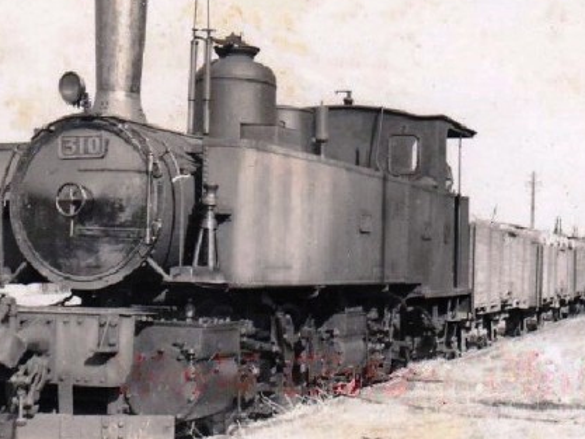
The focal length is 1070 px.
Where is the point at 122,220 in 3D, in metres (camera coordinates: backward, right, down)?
(-7.93, -1.24, 0.01)

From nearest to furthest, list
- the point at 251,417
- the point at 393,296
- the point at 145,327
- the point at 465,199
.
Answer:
the point at 145,327
the point at 251,417
the point at 393,296
the point at 465,199

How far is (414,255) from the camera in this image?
477 inches

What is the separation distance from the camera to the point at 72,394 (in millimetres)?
7461

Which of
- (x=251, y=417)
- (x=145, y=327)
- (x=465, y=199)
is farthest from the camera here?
(x=465, y=199)

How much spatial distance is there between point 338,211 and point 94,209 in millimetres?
2545

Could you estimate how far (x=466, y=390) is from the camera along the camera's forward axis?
35.6 feet

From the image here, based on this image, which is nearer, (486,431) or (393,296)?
(486,431)

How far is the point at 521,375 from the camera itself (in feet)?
40.1

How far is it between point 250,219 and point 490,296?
9.68 meters

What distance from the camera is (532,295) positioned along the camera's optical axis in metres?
21.8

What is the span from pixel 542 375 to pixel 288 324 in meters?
3.97

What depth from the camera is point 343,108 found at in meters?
12.4

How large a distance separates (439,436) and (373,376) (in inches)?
142

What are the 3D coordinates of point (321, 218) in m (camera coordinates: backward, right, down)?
(-9.38, 0.26, -0.01)

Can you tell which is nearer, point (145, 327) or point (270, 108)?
point (145, 327)

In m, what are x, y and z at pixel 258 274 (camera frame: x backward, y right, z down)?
(-8.31, -0.26, 0.42)

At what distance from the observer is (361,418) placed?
8.93m

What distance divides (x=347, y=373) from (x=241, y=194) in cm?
328

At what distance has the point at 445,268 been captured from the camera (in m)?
13.6

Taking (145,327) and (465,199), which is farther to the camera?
(465,199)

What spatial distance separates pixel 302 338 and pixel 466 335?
282 inches

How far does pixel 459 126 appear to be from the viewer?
43.5 ft
